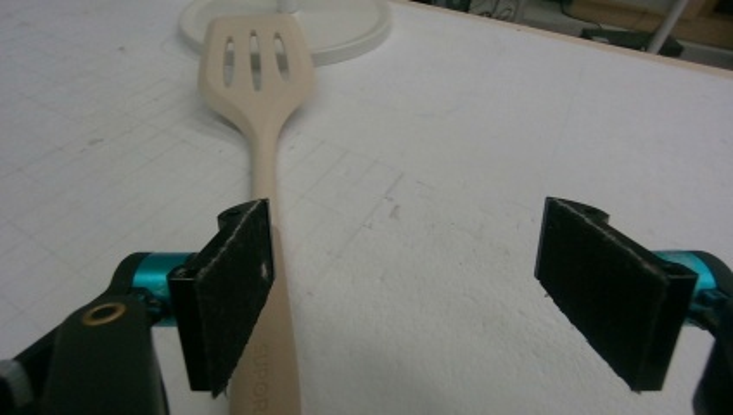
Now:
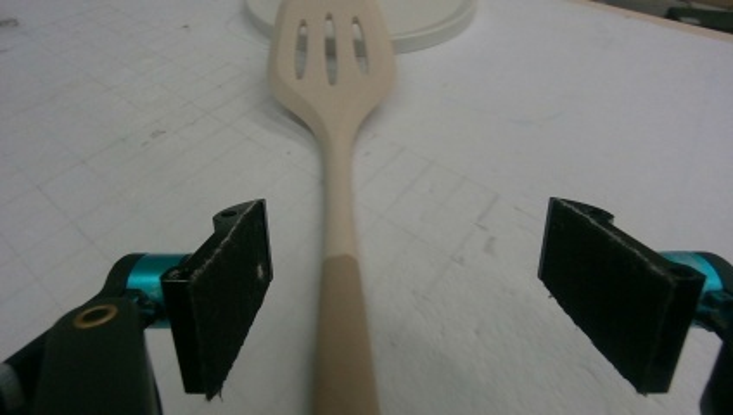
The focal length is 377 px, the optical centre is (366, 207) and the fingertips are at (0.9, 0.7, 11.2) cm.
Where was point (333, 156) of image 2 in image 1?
[260, 151]
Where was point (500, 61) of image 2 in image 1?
[410, 68]
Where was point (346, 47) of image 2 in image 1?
[269, 59]
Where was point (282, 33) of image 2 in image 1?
[211, 48]
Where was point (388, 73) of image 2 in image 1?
[307, 79]
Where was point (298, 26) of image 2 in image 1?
[225, 42]
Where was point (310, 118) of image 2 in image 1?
[238, 120]
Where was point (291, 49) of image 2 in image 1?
[219, 61]
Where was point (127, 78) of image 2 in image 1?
[62, 96]
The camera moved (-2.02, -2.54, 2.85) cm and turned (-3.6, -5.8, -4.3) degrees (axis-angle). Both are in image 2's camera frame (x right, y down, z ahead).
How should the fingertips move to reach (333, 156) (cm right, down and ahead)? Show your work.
In image 1: (260, 151)
Lens distortion: small
Corrected for the turn = (260, 151) rotated by (3.6, 5.8, 4.3) degrees = (304, 122)
Parallax in y = 122 - 156 = -34 px
Pixels from centre = 122 - 207 = -85 px
Depth = (focal length · move down - pixels from centre · move ahead) / parallax = (377 · (-2.54) - (-85) · 2.85) / (-34) = (-957.58 - (-242.25)) / (-34) = -715.33 / (-34) = 21.0 cm
Right of the camera = (x - centre x) · depth / focal length = (333 - 366) · 21.0 / 377 = -1.8 cm
Down from the camera = (y - centre y) · depth / focal length = (156 - 207) · 21.0 / 377 = -2.8 cm
From the fingertips = (right, down, depth) - fingertips = (-1.8, -2.8, 21.0) - (0.9, 0.7, 11.2) = (-2.7, -3.5, 9.8) cm
Between the fingers? no
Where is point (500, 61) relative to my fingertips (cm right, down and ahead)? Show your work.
In image 1: (410, 68)
Lens distortion: small
Corrected for the turn = (410, 68) rotated by (3.6, 5.8, 4.3) degrees = (463, 43)
Parallax in x = 463 - 500 = -37 px
Pixels from centre = 463 - 366 = 97 px
Depth = (focal length · move right - pixels from centre · move ahead) / parallax = (377 · (-2.02) - 97 · 2.85) / (-37) = (-761.54 - 276.45) / (-37) = -1037.99 / (-37) = 28.1 cm
Right of the camera = (x - centre x) · depth / focal length = (500 - 366) · 28.1 / 377 = 10.0 cm
Down from the camera = (y - centre y) · depth / focal length = (61 - 207) · 28.1 / 377 = -10.9 cm
From the fingertips = (right, down, depth) - fingertips = (10.0, -10.9, 28.1) - (0.9, 0.7, 11.2) = (9.1, -11.6, 16.9) cm
Between the fingers? no
